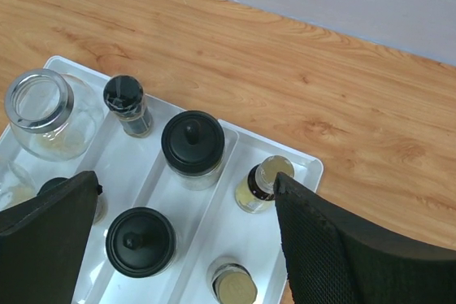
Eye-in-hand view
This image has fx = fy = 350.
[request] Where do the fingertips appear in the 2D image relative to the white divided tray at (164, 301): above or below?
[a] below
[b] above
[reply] b
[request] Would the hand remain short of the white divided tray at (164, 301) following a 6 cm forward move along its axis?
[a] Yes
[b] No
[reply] b
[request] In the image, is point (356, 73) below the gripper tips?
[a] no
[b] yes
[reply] a
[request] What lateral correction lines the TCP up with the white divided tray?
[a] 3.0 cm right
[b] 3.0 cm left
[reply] b
